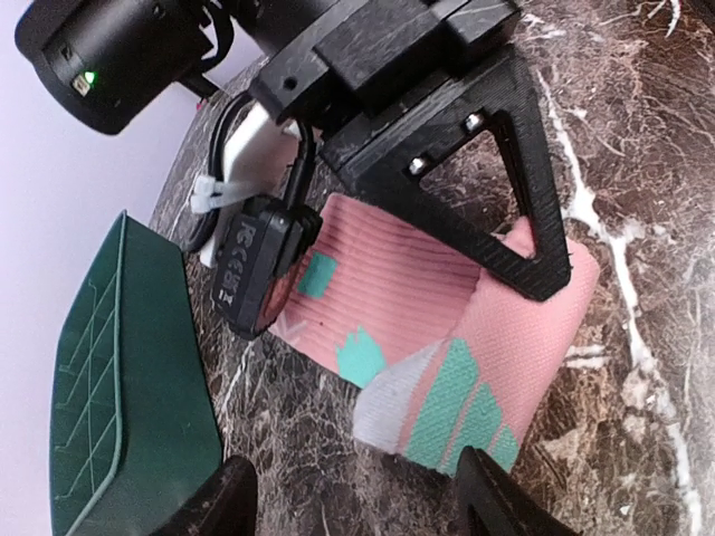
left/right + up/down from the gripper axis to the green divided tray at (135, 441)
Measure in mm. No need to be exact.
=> 126 mm left, 79 mm down
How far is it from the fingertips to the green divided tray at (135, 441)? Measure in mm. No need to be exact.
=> approx 163 mm
